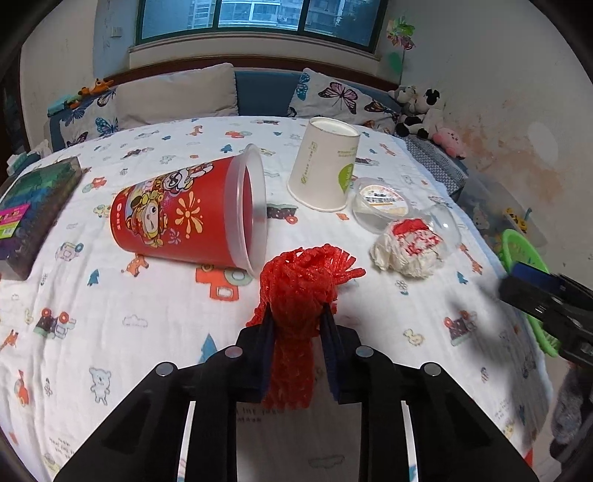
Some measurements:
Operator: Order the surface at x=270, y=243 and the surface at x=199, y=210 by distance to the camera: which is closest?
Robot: The surface at x=199, y=210.
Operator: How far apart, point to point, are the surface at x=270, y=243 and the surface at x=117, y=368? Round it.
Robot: 16 cm.
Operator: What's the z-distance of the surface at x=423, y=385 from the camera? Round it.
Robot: 6 cm.
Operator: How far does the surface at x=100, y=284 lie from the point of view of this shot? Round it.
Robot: 14 cm.
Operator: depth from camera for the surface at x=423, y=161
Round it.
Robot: 98 cm.
